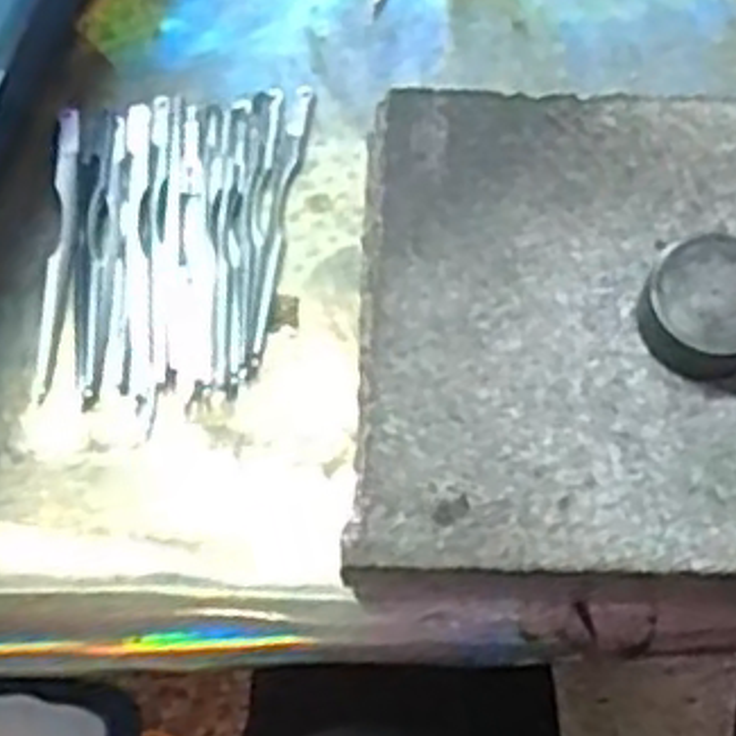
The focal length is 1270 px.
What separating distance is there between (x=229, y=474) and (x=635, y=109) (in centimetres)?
17.7

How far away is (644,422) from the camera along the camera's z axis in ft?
1.194

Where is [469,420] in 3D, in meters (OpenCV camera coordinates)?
(0.029, 0.015, 0.364)

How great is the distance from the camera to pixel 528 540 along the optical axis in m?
0.353

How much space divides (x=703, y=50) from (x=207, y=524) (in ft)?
0.840

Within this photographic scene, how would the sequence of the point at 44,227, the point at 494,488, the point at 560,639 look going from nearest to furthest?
the point at 494,488, the point at 560,639, the point at 44,227

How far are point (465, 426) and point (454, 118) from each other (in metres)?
0.103

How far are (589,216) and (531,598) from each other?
123 mm

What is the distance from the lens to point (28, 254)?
0.447 metres

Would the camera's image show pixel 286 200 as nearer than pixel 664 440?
No

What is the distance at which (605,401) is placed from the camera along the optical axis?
0.366 meters

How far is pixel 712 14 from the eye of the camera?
0.484 metres

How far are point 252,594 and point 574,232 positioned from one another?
152 mm

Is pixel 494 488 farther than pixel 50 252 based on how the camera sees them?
No

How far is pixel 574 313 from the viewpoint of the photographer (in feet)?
1.233

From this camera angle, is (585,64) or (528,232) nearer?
(528,232)

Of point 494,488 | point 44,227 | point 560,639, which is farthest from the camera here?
point 44,227

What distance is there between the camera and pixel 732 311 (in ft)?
1.158

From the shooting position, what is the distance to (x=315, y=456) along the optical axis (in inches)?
16.73

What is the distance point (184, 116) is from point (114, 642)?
0.184 metres

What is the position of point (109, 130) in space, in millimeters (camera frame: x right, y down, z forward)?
(-93, -86, 461)

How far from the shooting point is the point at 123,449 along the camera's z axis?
0.423 metres

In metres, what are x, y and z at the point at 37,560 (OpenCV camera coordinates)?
(-0.105, 0.061, 0.412)
